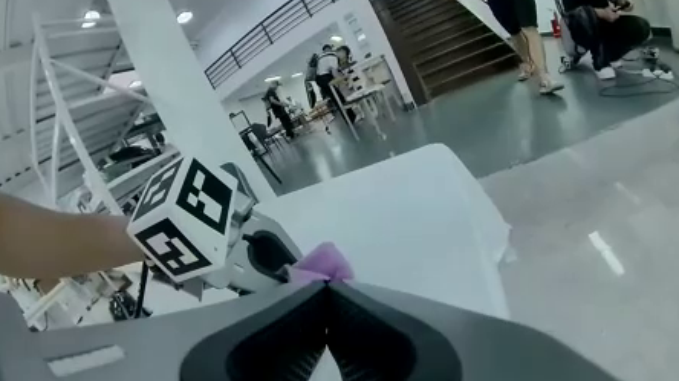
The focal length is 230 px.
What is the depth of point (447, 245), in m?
0.245
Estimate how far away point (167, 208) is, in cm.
14.1
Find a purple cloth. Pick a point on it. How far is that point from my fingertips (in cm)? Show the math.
Where the fingertips would meet: at (313, 274), depth ≈ 10.7 cm
Purple cloth: at (321, 263), depth ≈ 24.7 cm
Forward = object depth - fingertip depth = 24.7 - 10.7 = 14.0 cm
Right of the fingertips ≈ 0.0 cm
Down from the fingertips ≈ 5.7 cm
Distance = √(forward² + right² + down²) = √(14.0² + 0.0² + 5.7²) = 15.1 cm
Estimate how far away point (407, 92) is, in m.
2.488
